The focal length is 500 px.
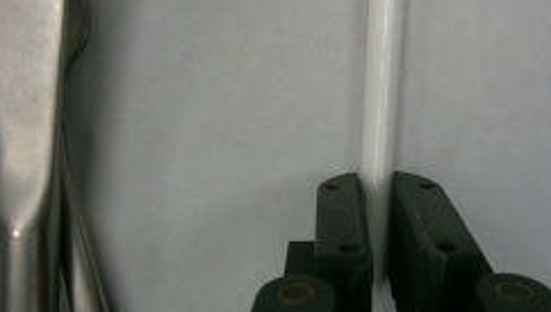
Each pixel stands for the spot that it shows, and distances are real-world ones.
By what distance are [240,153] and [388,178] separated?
33mm

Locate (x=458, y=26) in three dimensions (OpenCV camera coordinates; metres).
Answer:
(0.040, -0.028, 0.105)

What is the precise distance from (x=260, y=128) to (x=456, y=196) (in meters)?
0.046

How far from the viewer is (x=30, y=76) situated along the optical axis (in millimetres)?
100

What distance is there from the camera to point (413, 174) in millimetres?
100

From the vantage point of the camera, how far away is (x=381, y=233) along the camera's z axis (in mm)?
98

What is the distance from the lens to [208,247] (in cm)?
11.2

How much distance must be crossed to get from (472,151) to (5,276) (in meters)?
0.100

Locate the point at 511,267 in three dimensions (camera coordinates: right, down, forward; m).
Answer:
(0.053, 0.025, 0.104)

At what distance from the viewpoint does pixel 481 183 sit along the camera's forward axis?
0.105 metres

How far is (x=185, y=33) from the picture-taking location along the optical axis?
4.41 inches

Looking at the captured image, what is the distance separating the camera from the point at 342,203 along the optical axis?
87 mm

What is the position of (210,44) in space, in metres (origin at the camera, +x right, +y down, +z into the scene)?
(-0.014, -0.024, 0.111)

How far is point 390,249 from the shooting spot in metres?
0.092

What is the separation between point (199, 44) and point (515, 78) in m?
0.070

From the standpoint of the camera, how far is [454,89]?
106 mm

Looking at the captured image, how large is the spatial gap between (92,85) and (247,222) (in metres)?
0.045
